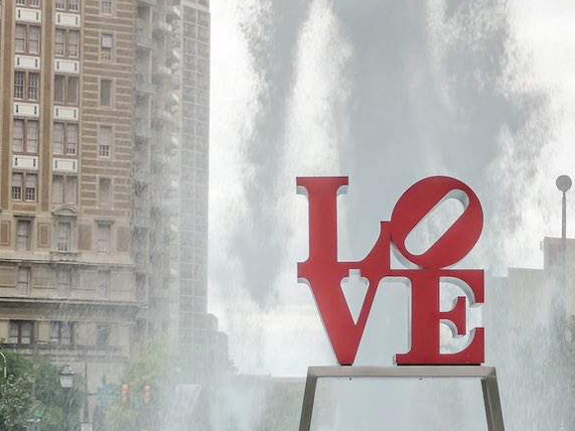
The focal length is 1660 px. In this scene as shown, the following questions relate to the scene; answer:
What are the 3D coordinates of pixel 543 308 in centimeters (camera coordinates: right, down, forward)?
(956, 347, 6152)

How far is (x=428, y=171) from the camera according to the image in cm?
4013

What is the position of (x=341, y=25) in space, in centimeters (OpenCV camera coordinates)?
(133, -473, 4110)

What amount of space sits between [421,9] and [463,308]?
66.9ft

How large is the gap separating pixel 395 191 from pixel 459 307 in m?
17.0

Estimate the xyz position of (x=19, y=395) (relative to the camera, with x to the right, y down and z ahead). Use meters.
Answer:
(-8.34, 5.61, 52.52)

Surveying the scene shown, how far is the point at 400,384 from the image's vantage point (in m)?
38.6

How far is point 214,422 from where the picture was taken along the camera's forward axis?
53.1 metres

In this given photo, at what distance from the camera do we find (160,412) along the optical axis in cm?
5655

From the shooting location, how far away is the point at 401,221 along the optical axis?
73.4 ft

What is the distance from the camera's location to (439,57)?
41374mm

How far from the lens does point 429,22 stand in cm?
4192

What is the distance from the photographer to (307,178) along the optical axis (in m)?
22.3

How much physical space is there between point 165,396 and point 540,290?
15.2m

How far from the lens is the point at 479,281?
2305 centimetres
